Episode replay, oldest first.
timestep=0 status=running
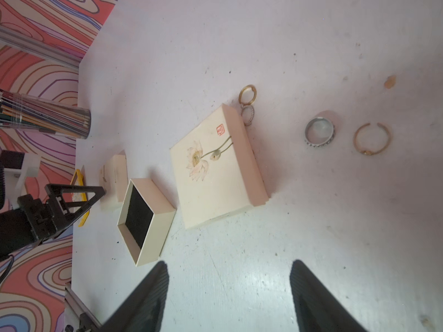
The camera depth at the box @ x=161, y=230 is 26.4cm.
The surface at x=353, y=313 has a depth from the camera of 12.9cm.
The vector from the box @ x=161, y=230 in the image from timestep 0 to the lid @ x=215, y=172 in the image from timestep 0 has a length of 14.1cm.
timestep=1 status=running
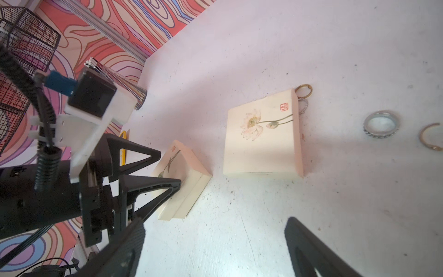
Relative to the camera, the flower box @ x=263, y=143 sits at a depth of 18.0cm.
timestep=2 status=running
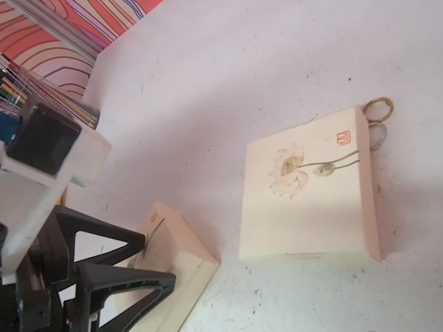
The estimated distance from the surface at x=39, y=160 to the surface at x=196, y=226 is 17.1cm.
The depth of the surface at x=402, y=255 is 17.5cm.
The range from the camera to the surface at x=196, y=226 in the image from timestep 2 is 30.4cm.
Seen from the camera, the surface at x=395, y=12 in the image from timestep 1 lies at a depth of 17.2cm.
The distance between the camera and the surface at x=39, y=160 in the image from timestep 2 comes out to 16.2cm.
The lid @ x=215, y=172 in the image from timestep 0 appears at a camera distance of 17.6cm.
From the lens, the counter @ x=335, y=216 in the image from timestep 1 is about 14.7cm away.
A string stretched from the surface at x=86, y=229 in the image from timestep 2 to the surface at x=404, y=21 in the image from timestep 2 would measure 30.6cm.
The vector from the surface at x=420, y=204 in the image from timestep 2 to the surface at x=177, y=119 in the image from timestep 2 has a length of 30.9cm.
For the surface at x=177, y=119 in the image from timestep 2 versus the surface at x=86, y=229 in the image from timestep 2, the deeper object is the surface at x=177, y=119 in the image from timestep 2.
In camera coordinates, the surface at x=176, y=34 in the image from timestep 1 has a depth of 61.5cm.
